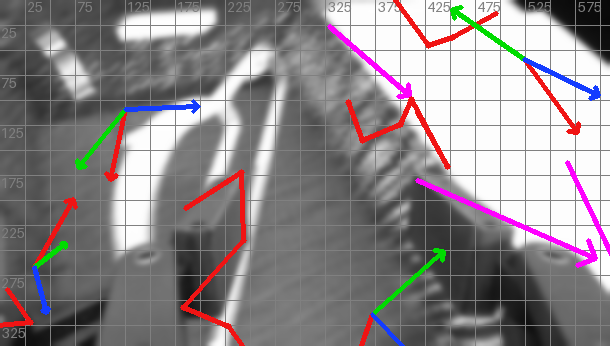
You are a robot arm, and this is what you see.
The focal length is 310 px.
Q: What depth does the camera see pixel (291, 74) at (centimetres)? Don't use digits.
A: thirty-six centimetres
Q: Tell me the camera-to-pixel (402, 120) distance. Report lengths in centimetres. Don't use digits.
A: twenty-three centimetres
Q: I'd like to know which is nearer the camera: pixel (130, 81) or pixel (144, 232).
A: pixel (144, 232)
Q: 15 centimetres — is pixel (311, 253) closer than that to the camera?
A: no
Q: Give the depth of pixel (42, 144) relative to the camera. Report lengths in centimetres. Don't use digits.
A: twenty-seven centimetres
